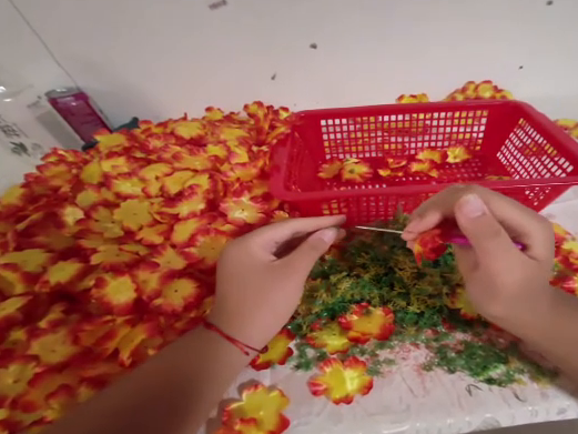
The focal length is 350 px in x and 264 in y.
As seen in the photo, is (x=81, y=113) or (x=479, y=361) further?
(x=81, y=113)

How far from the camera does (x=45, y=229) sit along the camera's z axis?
44.0 cm

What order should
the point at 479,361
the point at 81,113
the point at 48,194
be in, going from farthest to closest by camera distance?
the point at 81,113 → the point at 48,194 → the point at 479,361

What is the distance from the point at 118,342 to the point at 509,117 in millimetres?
586

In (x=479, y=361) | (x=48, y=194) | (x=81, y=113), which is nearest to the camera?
(x=479, y=361)

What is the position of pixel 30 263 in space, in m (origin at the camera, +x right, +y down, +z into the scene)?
(-0.252, 0.065, 0.397)

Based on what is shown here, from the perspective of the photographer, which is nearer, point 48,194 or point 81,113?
point 48,194

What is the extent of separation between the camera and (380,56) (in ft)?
2.179

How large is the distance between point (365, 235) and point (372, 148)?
0.286m

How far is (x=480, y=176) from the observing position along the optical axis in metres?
0.476

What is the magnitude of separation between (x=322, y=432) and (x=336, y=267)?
0.607ft

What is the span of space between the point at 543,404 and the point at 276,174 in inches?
14.76

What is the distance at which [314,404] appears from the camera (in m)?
0.258

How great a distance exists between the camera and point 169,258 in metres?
0.356

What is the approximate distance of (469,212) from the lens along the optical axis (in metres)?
0.186

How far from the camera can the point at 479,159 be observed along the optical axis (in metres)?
0.501

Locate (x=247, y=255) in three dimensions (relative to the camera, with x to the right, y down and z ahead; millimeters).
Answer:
(-30, 40, 274)

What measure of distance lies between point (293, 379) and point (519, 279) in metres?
0.214

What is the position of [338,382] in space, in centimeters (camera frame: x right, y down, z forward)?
(4.1, 18.2, 26.8)

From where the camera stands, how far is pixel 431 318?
0.293 metres

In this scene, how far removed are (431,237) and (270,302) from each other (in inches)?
5.37

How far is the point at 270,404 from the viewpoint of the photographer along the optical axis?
0.267m
